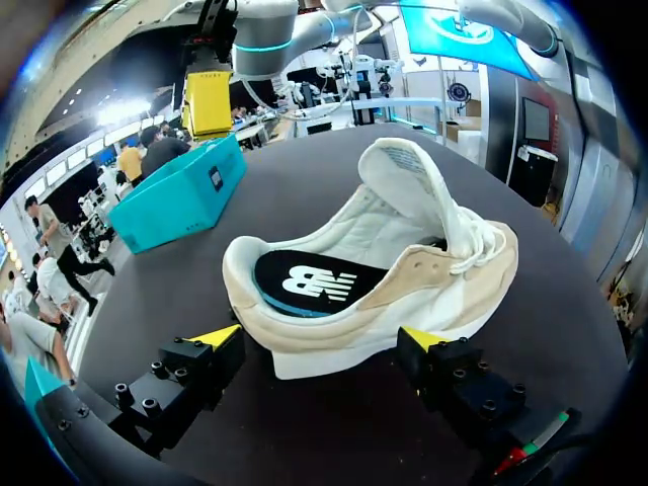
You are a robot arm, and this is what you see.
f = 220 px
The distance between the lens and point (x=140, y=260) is 15.2 inches.
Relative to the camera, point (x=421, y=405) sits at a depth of 5.0 inches.
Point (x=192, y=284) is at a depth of 11.3 inches.
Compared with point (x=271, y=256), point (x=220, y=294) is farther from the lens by 4.4 inches.
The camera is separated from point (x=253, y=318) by 4.8 inches.
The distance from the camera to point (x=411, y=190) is 5.3 inches.
